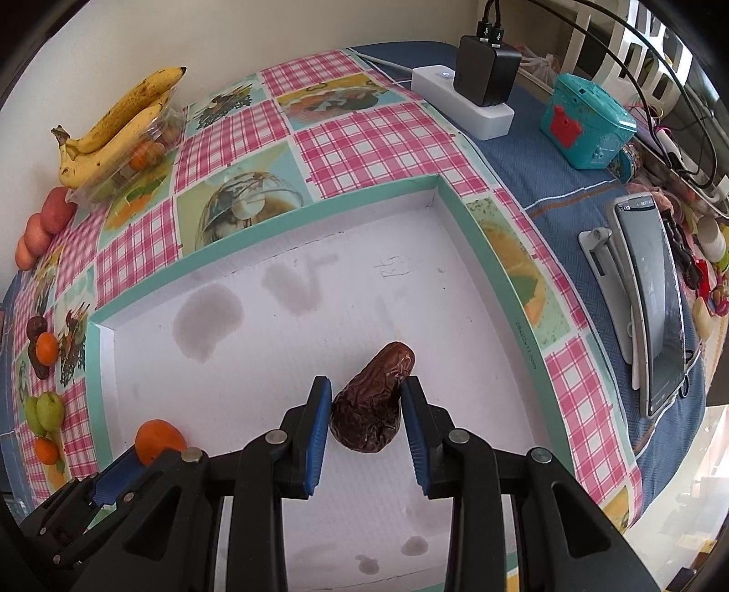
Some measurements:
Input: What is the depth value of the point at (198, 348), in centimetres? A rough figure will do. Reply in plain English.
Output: Looking through the camera, the point at (198, 348) is about 16 centimetres away.
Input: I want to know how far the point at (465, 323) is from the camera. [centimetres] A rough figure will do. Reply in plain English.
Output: The point at (465, 323) lies at roughly 16 centimetres from the camera.
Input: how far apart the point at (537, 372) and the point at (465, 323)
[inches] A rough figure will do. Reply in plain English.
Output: The real-world distance between the point at (537, 372) and the point at (465, 323) is approximately 2 inches.
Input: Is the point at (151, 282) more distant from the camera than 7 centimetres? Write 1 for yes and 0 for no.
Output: 1
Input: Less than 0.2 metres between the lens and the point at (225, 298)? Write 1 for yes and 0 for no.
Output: 1
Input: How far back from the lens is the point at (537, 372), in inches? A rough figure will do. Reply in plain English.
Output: Relative to the camera, the point at (537, 372) sits at a depth of 5 inches.
